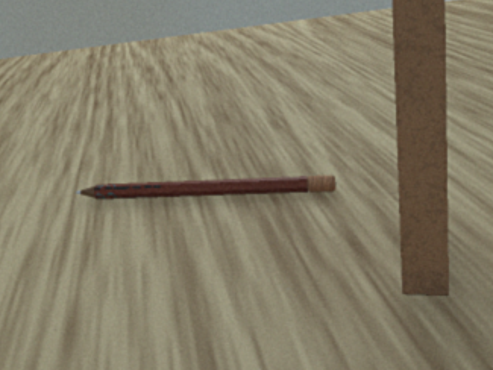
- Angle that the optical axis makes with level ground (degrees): 21°
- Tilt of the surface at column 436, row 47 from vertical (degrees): 0°
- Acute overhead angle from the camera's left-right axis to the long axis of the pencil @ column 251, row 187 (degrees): 7°
